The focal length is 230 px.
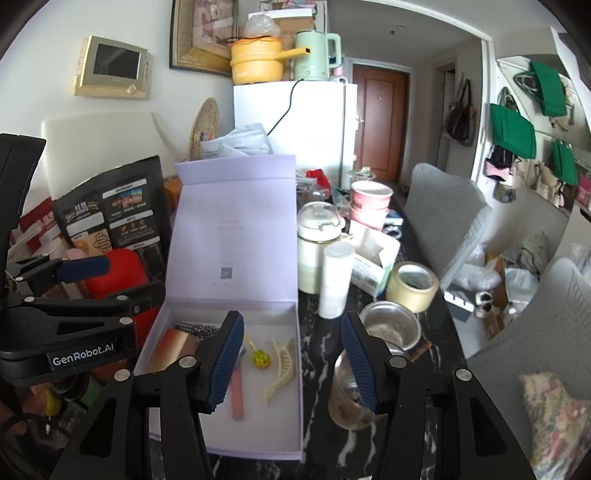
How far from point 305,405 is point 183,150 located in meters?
0.796

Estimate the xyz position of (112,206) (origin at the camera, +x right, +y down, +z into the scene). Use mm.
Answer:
(-304, -63, 301)

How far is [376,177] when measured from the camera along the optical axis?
3.636 meters

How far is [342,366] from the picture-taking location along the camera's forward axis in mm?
201

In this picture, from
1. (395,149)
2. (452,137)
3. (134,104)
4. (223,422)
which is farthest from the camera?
(395,149)

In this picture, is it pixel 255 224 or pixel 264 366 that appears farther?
pixel 255 224

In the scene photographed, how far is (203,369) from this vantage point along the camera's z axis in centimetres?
7.1

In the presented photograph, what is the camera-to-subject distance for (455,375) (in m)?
0.059

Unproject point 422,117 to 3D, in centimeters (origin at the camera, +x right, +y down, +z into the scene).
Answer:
(170.1, -168.0, 250.2)

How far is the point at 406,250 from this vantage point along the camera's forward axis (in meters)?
0.584

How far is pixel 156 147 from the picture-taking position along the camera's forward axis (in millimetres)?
513

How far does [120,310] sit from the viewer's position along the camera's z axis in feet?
0.326

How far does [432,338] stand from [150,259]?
1.705 ft

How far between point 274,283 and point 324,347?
5.03 inches

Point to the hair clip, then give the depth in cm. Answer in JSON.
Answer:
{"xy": [280, 368], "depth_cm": 28.2}

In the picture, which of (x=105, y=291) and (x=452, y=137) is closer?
(x=105, y=291)

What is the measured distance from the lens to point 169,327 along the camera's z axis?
330mm

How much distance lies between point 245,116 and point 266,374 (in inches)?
36.51
